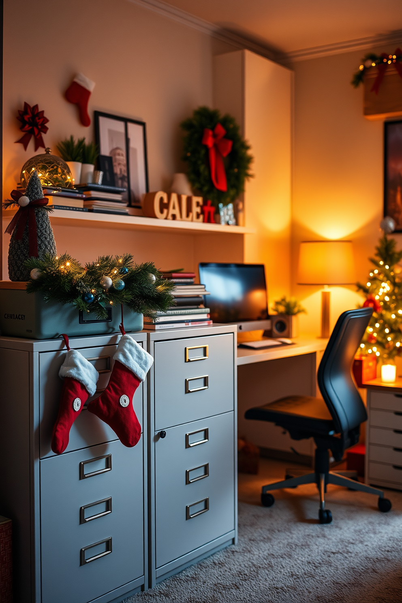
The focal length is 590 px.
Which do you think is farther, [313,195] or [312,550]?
[313,195]

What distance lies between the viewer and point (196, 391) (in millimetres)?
2422

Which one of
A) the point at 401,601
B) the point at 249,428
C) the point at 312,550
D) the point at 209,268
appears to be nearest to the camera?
the point at 401,601

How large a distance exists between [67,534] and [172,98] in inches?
95.9

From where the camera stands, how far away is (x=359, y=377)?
342cm

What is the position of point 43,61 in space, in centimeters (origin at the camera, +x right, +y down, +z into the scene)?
(-71, -109, 268)

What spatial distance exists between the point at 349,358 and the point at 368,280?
761 mm

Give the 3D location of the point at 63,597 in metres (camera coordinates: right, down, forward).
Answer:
(-0.45, 0.97, 1.93)

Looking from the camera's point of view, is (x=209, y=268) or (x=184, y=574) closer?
(x=184, y=574)

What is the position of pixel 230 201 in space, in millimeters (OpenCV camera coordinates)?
(175, -598, 3516)

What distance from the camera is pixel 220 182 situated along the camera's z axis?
134 inches

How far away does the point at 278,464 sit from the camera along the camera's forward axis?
369 centimetres

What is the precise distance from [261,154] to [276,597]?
2.59 m

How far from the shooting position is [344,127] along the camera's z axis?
389cm

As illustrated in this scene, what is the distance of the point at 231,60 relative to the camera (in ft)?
11.8

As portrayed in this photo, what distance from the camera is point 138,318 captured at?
2209 millimetres

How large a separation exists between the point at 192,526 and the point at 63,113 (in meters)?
1.94

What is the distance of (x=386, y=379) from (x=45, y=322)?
7.11 ft

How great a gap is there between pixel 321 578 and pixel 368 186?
2442 millimetres

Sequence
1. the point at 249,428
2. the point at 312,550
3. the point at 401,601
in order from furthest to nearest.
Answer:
the point at 249,428 > the point at 312,550 > the point at 401,601

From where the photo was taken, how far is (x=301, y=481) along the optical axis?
3045 millimetres

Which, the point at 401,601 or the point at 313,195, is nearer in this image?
the point at 401,601

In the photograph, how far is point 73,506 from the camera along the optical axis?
196cm
